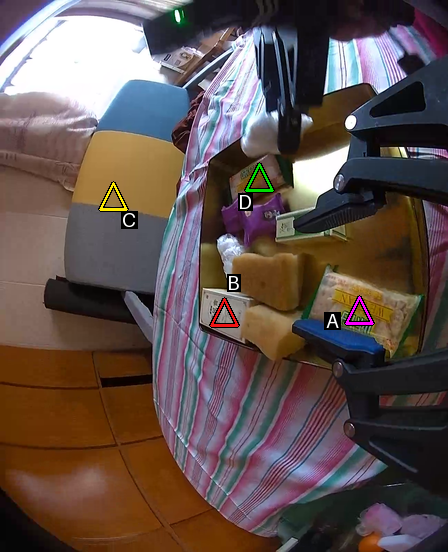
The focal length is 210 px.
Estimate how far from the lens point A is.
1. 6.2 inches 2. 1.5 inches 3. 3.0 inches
1
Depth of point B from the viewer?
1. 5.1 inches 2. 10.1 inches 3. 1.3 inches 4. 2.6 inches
2
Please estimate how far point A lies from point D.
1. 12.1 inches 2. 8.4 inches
2
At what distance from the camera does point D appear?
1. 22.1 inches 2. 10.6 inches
2
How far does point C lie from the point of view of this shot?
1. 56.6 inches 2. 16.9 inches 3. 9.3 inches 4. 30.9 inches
4
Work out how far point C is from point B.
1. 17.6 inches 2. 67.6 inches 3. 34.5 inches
3
